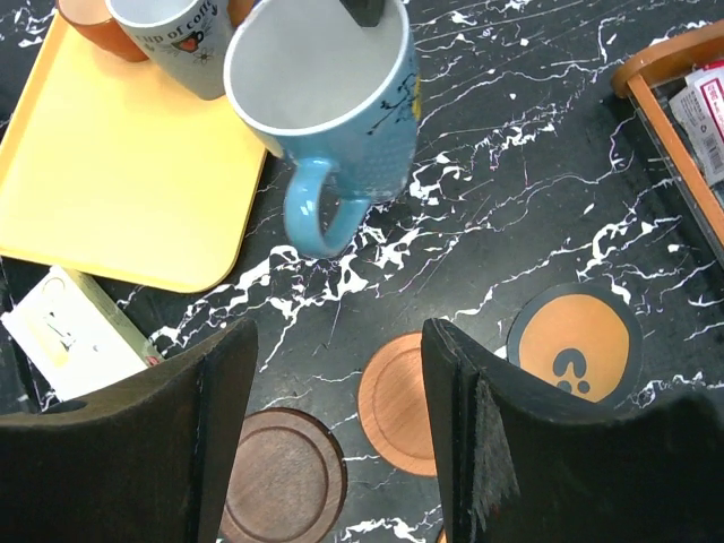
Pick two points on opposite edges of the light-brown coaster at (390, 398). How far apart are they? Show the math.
Physical size ≈ 7.7 cm
Edges: (386, 344), (400, 468)
Size in the image = √((400 - 386)² + (468 - 344)²) = 125 px
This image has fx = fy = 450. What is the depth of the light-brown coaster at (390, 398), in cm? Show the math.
Depth = focal length × physical size / size in the image = 450 × 7.7 / 125 = 27.7 cm
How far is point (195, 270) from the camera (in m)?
0.325
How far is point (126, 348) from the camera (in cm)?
28.2
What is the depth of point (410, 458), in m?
0.276
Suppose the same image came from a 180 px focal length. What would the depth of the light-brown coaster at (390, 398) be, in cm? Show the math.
Depth = focal length × physical size / size in the image = 180 × 7.7 / 125 = 11.1 cm
